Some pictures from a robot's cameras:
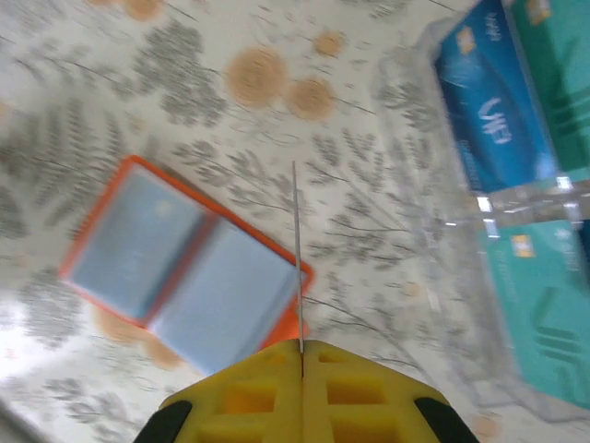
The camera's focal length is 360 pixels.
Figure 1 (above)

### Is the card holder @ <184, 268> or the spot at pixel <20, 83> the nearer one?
The card holder @ <184, 268>

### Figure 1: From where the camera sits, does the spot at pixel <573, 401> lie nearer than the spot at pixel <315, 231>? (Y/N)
Y

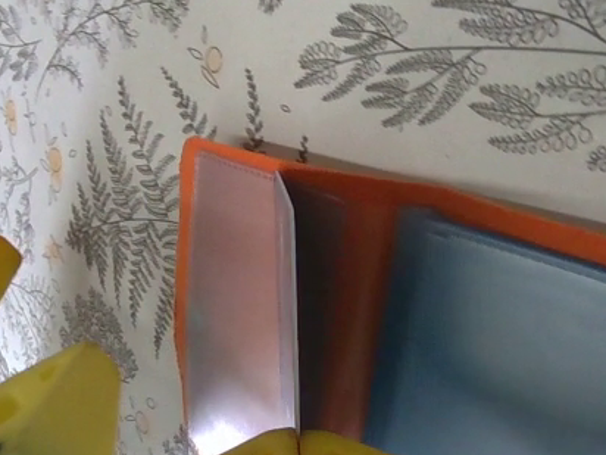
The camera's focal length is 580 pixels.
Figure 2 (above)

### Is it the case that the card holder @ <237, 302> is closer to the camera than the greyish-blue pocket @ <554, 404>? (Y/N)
N

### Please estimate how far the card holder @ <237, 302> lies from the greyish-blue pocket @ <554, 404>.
8.2 cm

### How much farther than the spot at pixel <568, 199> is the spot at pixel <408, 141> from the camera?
2.2 cm

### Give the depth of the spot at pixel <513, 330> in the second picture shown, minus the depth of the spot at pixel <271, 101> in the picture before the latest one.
-14.2 cm

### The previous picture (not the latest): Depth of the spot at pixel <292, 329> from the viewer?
23.7 cm

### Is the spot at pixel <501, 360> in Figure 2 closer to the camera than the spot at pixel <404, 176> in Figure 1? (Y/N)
Y

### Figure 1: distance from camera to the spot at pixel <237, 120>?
24.8 cm

